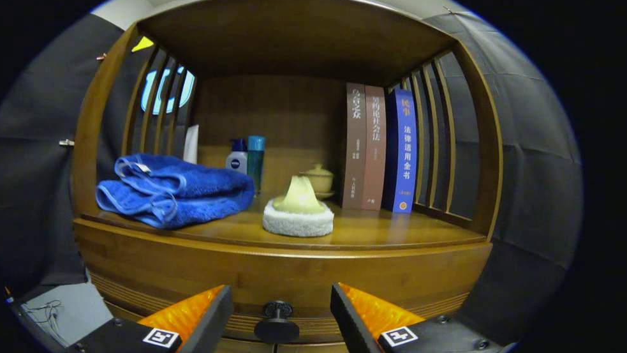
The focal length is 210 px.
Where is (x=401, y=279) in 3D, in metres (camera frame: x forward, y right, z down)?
(0.155, 0.084, 0.101)

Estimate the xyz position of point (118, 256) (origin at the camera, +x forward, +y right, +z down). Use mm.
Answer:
(121, -189, 83)

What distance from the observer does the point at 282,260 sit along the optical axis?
143mm

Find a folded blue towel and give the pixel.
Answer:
(170, 192)

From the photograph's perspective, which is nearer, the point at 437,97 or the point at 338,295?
the point at 338,295

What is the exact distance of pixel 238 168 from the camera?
44.2 cm

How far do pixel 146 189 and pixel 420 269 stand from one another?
29.4 cm

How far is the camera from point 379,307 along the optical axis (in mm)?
94

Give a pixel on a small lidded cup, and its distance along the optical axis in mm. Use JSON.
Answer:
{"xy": [318, 179], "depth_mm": 422}

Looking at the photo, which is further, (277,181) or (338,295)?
(277,181)

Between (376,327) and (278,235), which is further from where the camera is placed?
(278,235)

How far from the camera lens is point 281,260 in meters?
0.14

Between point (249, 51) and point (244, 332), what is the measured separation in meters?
0.54

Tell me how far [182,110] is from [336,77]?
0.41 m

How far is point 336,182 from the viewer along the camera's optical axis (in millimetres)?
461

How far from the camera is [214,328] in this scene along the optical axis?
7.3 centimetres

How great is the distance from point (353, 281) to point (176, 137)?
1.568ft

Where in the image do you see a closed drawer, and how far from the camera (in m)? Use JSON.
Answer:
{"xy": [190, 277], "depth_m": 0.132}

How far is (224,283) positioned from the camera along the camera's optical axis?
0.14 m

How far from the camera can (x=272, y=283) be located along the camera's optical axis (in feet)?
0.46
